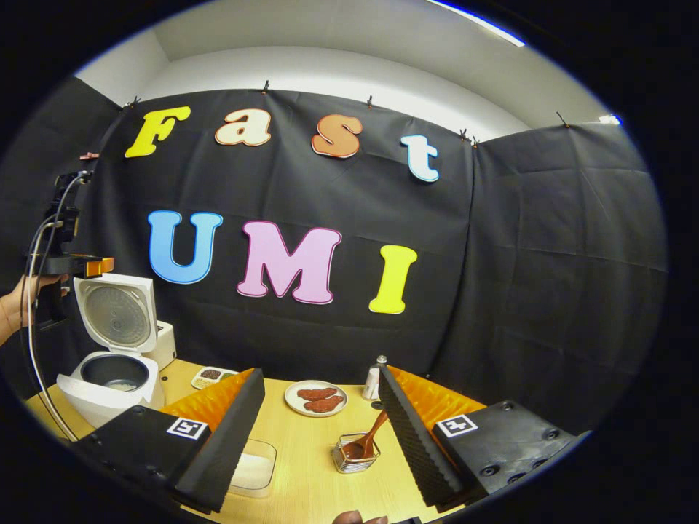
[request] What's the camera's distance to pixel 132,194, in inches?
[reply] About 22.2 in
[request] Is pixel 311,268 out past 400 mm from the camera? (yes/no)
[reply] Yes
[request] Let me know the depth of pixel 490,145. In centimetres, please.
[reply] About 101.4 cm
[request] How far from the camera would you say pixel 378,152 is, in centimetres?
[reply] About 91.9 cm
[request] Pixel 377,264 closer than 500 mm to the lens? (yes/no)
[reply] No
